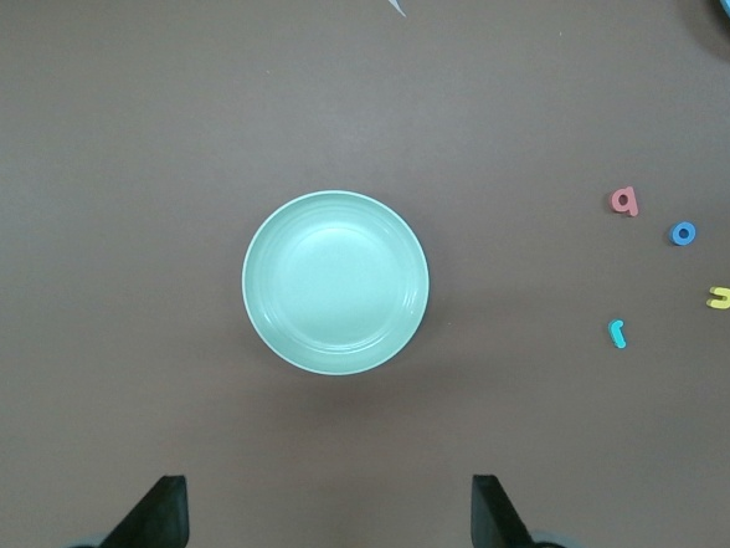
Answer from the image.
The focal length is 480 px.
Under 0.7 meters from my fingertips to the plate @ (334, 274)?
Yes.

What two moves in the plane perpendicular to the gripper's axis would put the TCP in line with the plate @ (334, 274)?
Left by 0.020 meters and up by 0.063 meters.

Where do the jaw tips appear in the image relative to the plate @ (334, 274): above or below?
Below.

